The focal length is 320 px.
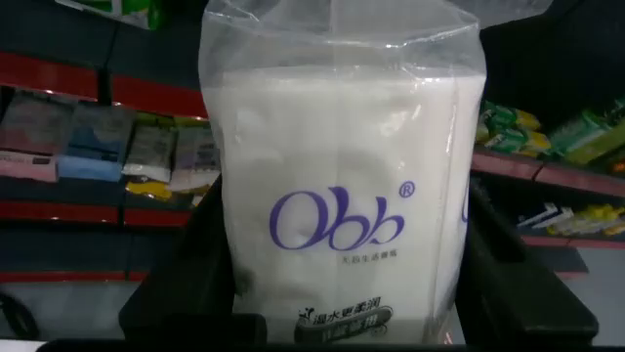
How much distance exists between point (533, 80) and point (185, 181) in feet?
3.19

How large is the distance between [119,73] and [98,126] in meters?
0.43

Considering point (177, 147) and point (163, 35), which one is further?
point (177, 147)

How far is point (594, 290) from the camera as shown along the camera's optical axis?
1.92m

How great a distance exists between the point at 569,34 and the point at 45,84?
3.445 feet

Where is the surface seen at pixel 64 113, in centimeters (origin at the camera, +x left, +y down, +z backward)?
(54.8, -15.1, -71.7)

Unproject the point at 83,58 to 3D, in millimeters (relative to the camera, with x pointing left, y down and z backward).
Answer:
(266, -146, -376)

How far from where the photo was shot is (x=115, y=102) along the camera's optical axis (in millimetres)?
401

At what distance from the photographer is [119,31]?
1.371 feet

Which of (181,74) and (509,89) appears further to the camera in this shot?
(509,89)

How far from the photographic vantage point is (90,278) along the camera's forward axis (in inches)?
37.90

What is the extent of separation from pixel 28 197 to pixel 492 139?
0.94 meters

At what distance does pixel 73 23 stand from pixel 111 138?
1.266 ft

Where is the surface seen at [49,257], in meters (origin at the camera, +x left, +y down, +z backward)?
(0.740, 0.220, -0.915)

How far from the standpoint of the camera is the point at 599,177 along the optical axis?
0.83m

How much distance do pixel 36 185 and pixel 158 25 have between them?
1.536 ft

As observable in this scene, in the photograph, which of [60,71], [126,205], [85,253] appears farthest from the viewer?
[85,253]

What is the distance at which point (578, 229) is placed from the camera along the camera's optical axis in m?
1.22

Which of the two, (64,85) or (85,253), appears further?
(85,253)

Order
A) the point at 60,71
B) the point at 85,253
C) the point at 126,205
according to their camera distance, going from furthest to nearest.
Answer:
the point at 85,253 > the point at 126,205 > the point at 60,71

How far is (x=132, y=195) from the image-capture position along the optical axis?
0.73 meters

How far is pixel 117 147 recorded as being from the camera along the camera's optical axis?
728 millimetres

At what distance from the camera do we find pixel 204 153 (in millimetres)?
770
